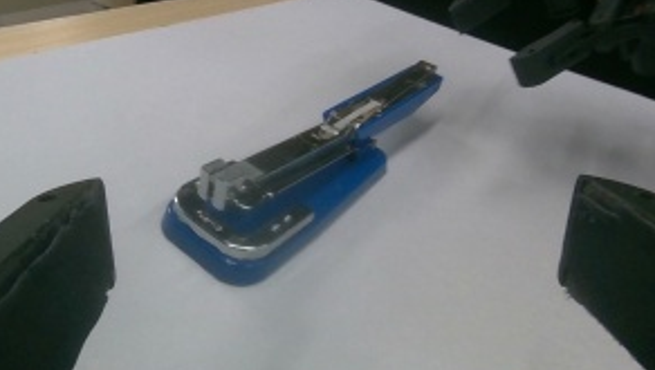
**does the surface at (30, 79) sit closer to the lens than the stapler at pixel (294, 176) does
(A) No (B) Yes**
A

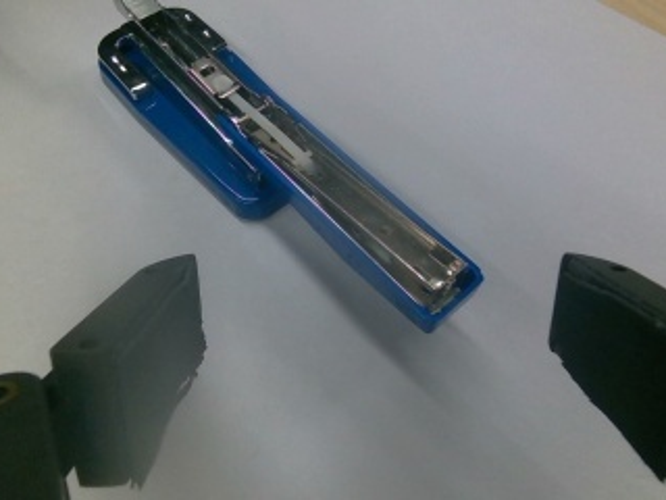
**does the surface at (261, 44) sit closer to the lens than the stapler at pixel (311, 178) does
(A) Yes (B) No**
B

